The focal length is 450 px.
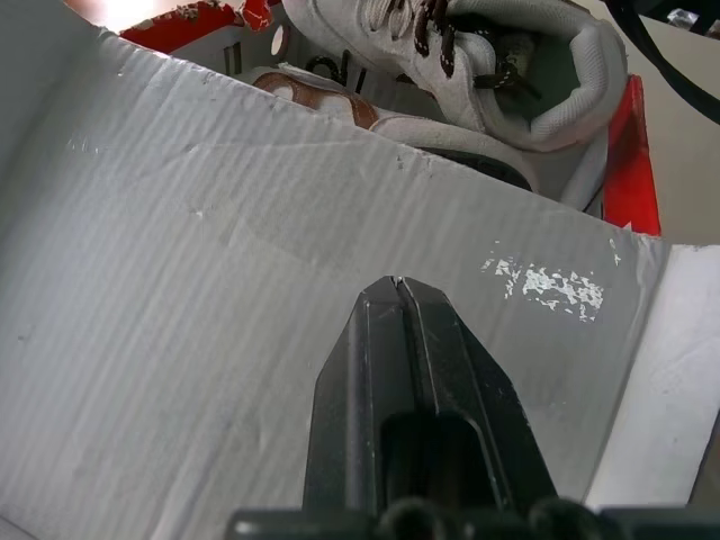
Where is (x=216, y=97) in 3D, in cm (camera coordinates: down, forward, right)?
(-5.0, 12.5, -4.1)

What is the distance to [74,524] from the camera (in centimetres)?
10.9

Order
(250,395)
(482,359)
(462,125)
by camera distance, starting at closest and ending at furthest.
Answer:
1. (482,359)
2. (250,395)
3. (462,125)

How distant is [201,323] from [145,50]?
0.293 feet

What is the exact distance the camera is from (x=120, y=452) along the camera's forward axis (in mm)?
112

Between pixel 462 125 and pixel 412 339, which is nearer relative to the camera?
pixel 412 339

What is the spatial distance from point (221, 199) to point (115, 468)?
0.08m

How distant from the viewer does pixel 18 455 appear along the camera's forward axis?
0.12 meters

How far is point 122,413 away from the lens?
4.47 inches

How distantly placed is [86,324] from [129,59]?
0.08 meters

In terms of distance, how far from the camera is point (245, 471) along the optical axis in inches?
4.32

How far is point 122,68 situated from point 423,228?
11.5 cm

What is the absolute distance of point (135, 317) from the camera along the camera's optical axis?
11.9cm

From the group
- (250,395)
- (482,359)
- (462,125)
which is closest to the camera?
(482,359)

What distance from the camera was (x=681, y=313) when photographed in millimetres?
102

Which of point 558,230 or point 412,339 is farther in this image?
point 558,230

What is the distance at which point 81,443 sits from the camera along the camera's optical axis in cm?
11.4

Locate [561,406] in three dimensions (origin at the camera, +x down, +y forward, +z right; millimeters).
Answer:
(33, 107, 49)

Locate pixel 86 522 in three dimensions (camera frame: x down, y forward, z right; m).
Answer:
(0.063, 0.109, -0.069)

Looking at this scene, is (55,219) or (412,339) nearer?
(412,339)

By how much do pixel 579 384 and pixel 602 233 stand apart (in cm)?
4.1

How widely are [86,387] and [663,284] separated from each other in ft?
0.50

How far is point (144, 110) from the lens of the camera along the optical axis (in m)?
0.14
